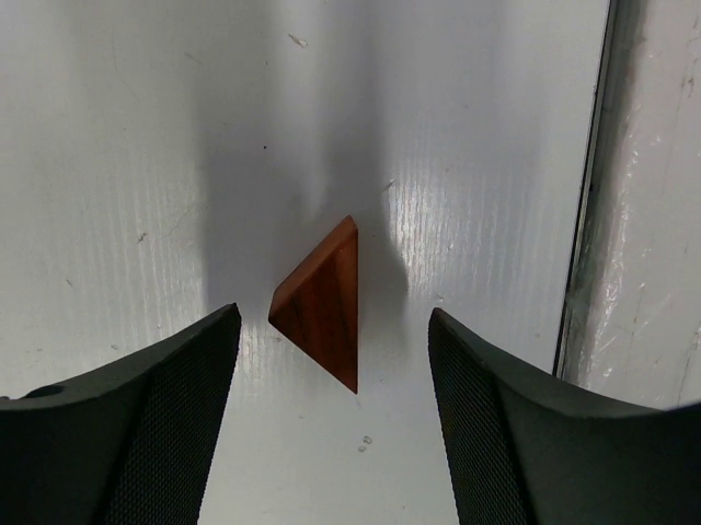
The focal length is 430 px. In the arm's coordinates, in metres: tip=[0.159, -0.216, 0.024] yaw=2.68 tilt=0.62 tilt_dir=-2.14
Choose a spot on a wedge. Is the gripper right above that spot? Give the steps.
Wedge: pixel (323, 306)
Going straight down, the gripper lands at: (331, 316)
Error right in the picture ≈ -0.003 m
Error up in the picture ≈ 0.006 m
Picture right, in the arm's axes = (cos(yaw), sin(yaw)) = (cos(2.68), sin(2.68)) = (-0.895, 0.445)
Picture up, in the arm's axes = (-sin(yaw), cos(yaw)) = (-0.445, -0.895)
Move = error right · picture right + error up · picture up = -0.003 · (-0.895, 0.445) + 0.006 · (-0.445, -0.895) = (0.000, -0.007) m
Goal = tip + move = (0.159, -0.216) + (0.000, -0.007) = (0.159, -0.223) m
Distance to move = √(0.000² + (-0.007)²) = 0.007 m
Lined up (within 0.02 m)? 0.007 < 0.02, so yes
